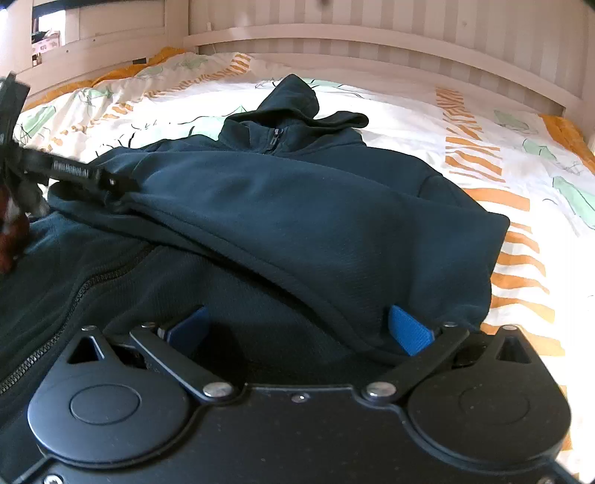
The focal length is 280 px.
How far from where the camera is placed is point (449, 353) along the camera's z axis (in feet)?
0.222

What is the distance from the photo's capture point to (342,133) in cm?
32.3

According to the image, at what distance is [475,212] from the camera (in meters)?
0.161

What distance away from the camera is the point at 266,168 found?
180mm

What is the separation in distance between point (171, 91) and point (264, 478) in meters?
0.917

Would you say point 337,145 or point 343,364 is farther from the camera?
point 337,145

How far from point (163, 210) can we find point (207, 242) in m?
0.041

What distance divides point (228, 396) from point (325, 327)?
0.229 ft

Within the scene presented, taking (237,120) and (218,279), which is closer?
(218,279)

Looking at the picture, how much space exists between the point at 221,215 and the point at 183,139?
0.267 metres

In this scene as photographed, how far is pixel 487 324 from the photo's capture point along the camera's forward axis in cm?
12.0

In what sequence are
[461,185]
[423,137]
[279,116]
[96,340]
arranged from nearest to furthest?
[96,340], [461,185], [279,116], [423,137]

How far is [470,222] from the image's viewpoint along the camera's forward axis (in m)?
0.156

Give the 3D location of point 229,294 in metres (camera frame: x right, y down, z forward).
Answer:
(-0.034, 0.024, 0.129)

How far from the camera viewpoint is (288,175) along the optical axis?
16.9cm

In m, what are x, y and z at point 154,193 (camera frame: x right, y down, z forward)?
(-0.104, -0.037, 0.177)

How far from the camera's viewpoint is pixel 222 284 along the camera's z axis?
0.132 meters

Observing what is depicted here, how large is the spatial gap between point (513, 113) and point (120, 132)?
3.540ft

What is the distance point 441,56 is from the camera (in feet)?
2.361

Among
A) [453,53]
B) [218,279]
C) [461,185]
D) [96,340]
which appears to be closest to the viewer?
[96,340]

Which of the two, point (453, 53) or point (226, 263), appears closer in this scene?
point (226, 263)

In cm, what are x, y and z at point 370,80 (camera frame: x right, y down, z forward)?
(21.7, -50.9, 73.5)

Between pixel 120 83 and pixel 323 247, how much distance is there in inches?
39.24
